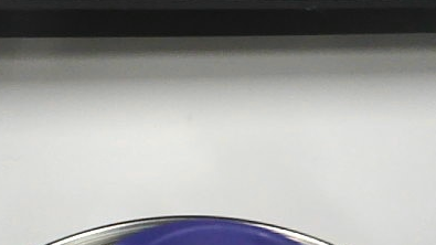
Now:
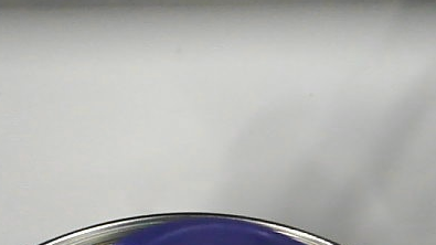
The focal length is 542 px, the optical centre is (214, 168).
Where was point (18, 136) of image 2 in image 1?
[32, 196]
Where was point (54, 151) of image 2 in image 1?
[67, 210]
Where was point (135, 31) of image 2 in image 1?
[146, 98]
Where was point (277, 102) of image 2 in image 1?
[281, 161]
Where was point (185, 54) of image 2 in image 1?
[194, 118]
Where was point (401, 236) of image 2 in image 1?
out of view
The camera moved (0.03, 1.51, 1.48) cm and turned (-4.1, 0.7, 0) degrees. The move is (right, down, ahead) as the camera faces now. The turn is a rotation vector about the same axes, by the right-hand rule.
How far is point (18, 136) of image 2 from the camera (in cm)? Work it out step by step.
Same point in image 1: (32, 196)
Lens distortion: small
Without the rotation = (32, 196) rotated by (4.1, -0.7, 0) degrees = (25, 157)
Disparity in y = 157 - 136 = 21 px
Pixels from centre = 157 - 168 = -11 px
Depth = (focal length × move down - pixels from centre × move ahead) / disparity = (542 × 1.51 - (-11) × 1.48) / 21 = (818.42 - (-16.28)) / 21 = 834.7 / 21 = 39.7 cm
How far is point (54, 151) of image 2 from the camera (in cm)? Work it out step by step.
Same point in image 1: (67, 210)
Lens distortion: small
Without the rotation = (67, 210) rotated by (4.1, -0.7, 0) degrees = (60, 171)
Disparity in y = 171 - 151 = 20 px
Pixels from centre = 171 - 168 = 3 px
Depth = (focal length × move down - pixels from centre × move ahead) / disparity = (542 × 1.51 - 3 × 1.48) / 20 = (818.42 - 4.44) / 20 = 813.98 / 20 = 40.7 cm
